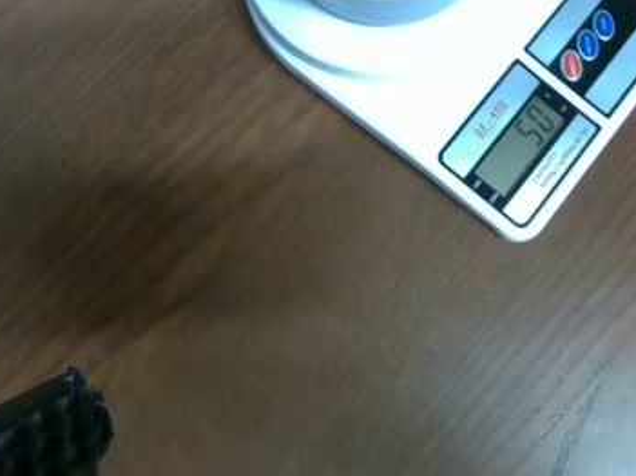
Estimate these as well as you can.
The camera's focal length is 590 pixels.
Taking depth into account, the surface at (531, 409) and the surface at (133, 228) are 8.6 inches apart.
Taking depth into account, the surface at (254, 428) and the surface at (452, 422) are 3.7 inches apart.
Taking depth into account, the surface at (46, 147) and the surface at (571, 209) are 11.0 inches apart.
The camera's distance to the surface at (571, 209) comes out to 11.4 inches.
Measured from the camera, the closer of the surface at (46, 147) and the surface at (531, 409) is the surface at (531, 409).
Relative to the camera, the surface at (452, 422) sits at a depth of 11.0 inches.
